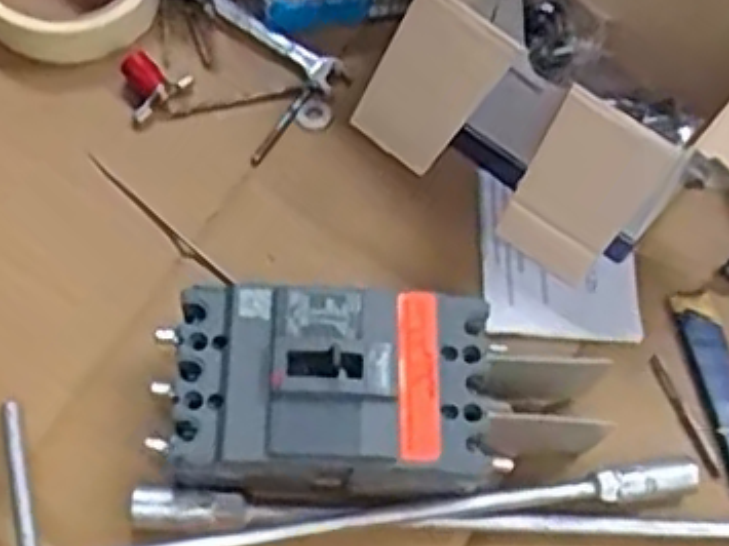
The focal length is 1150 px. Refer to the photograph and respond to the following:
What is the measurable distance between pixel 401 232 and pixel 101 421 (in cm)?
16.7

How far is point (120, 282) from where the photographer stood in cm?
54.2

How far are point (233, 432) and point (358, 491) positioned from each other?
68mm

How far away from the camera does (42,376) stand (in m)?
0.52

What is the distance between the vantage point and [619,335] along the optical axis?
0.54 metres

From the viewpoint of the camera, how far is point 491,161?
1.859 ft

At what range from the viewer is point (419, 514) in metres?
0.48

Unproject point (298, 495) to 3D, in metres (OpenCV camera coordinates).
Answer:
(-0.028, 0.094, 0.482)

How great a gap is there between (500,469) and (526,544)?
0.04 meters

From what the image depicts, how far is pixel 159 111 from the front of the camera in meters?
0.58

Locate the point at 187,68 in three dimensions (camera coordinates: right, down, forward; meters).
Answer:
(-0.090, -0.104, 0.589)

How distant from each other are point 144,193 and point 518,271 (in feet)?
0.60

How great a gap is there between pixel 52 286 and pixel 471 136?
21.3cm

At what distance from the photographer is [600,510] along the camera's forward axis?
49.0 cm

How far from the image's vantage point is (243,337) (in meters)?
0.46

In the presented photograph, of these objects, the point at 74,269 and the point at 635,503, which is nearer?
the point at 635,503

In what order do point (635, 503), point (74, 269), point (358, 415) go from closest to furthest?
point (358, 415)
point (635, 503)
point (74, 269)

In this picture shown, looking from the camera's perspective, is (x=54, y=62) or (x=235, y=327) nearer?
(x=235, y=327)

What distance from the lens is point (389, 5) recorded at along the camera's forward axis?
23.69 inches

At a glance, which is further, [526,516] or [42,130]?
[42,130]

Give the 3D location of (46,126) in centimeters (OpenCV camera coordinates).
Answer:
(-15.6, -7.2, 56.7)

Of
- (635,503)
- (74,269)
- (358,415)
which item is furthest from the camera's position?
(74,269)

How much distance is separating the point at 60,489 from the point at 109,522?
1.05 inches
